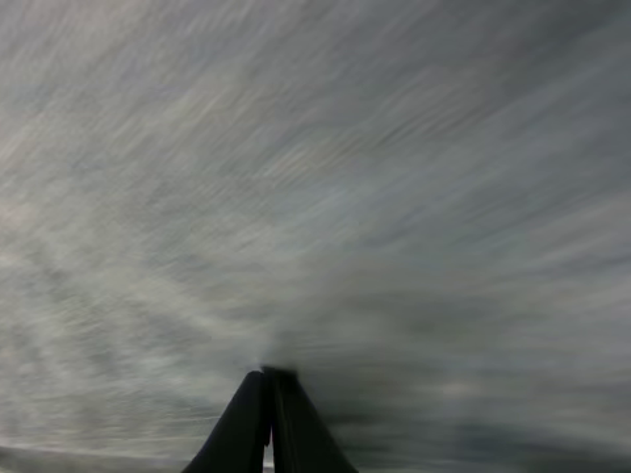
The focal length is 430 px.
**Where along the depth axis is the spot at pixel (554, 283), counting from the camera?
a. 5.1 cm b. 2.3 cm c. 7.5 cm d. 3.4 cm**
c.

**How far from the camera would you say the spot at pixel (109, 151) is?
a. 1.9 cm b. 4.0 cm c. 0.9 cm d. 8.4 cm**
d.

**Estimate the distance that separates the spot at pixel (514, 361) and the spot at pixel (385, 36).
a. 6.4 cm b. 10.3 cm**
a.

**Check which of the spot at pixel (151, 227) and the spot at pixel (588, 193) is farther from the camera.
a. the spot at pixel (151, 227) b. the spot at pixel (588, 193)**
a.

